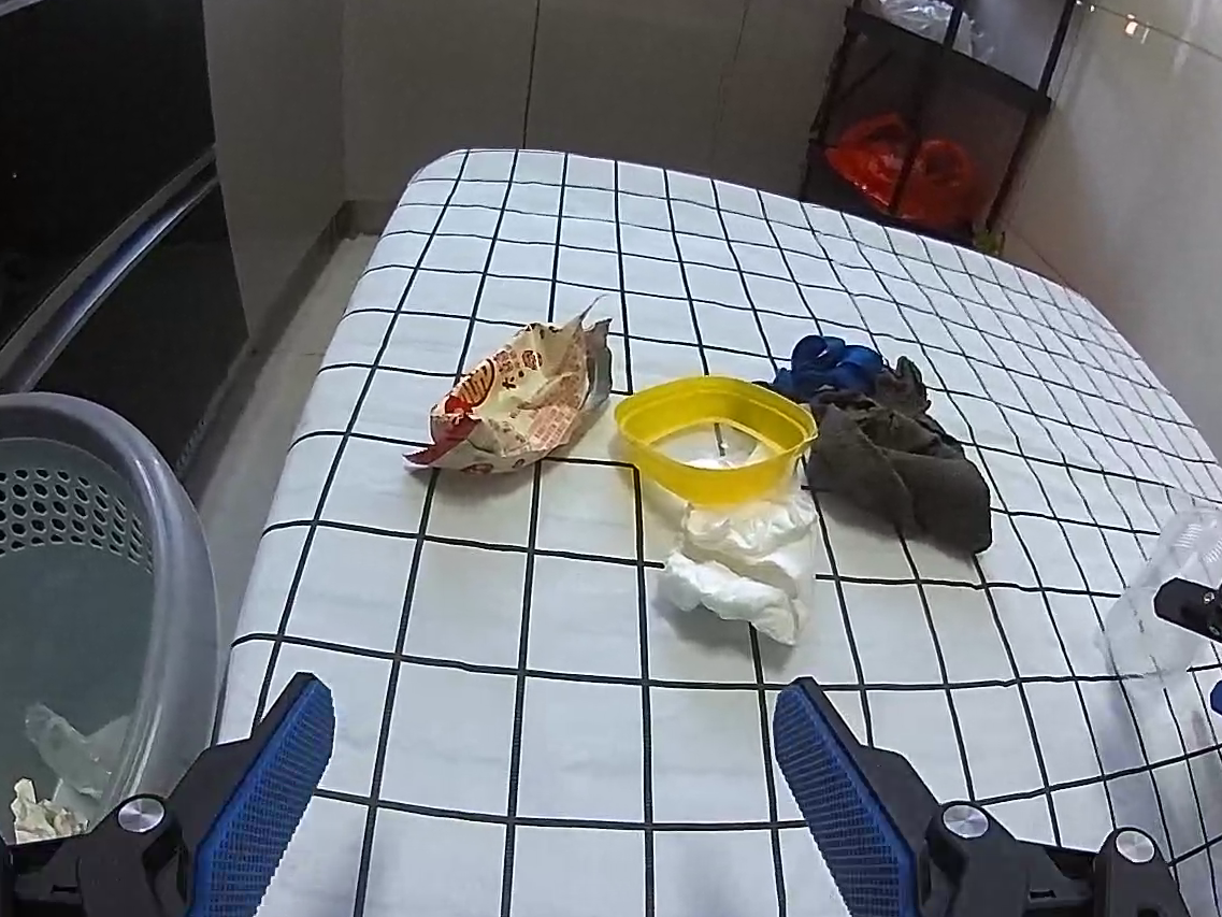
The snack wrapper — how wide is it in reality? Roughly is fine. Answer in a sentence.
Answer:
The snack wrapper is roughly 0.05 meters across.
If you stretched a string from the yellow lid at (694, 402) straight to the grey perforated trash basket at (19, 552), how long would it be? Roughly is fine. Answer in a sentence.
Answer:
From the yellow lid at (694, 402) to the grey perforated trash basket at (19, 552) it is 0.36 meters.
How far off is the yellow lid at (694, 402) from whoever took this picture? Roughly is fine. Answer in a sentence.
Answer:
The range from the camera to the yellow lid at (694, 402) is 0.28 meters.
